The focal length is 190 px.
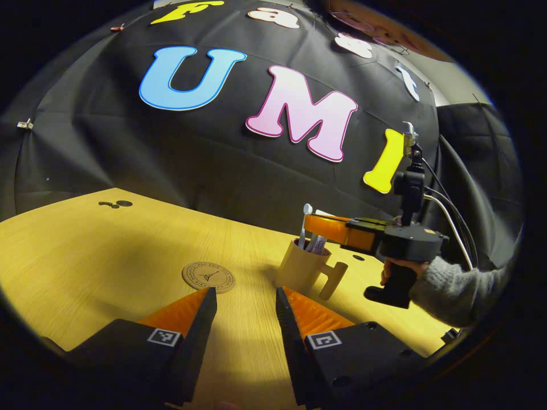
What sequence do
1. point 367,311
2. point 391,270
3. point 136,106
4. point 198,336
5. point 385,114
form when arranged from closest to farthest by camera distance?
1. point 198,336
2. point 391,270
3. point 367,311
4. point 136,106
5. point 385,114

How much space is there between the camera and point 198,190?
1.885 feet

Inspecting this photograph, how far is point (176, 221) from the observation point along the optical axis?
44.8cm

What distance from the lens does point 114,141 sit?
0.401 m

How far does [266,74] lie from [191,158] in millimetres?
406

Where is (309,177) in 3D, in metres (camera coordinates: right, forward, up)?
(0.127, 0.621, 0.106)

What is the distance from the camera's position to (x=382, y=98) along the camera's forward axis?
557 millimetres

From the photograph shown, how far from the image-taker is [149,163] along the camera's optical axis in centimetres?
48.9

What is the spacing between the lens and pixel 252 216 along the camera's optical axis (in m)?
0.644

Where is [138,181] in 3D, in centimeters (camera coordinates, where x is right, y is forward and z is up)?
(-46.7, 50.8, 9.8)

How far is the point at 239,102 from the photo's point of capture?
1.556 feet

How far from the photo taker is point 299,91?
19.78 inches

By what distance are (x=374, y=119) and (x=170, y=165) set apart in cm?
80.9

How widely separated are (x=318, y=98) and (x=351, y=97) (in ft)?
0.526

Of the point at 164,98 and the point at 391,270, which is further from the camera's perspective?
the point at 164,98

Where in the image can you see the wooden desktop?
(74, 262)

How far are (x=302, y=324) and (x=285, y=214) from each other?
1.876ft

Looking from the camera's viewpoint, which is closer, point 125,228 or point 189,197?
point 125,228
